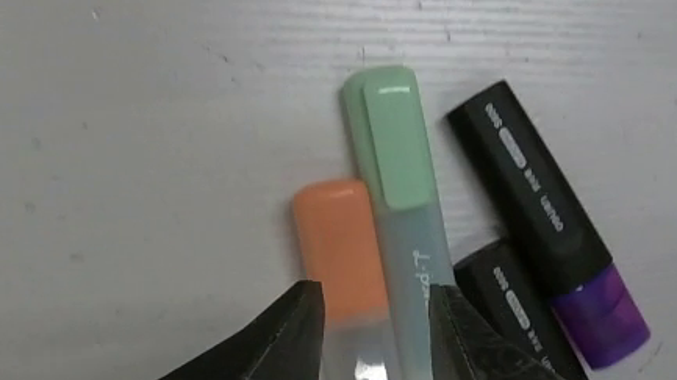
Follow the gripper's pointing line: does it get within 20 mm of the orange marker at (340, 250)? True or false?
False
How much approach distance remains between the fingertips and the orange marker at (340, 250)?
Roughly 0.03 m
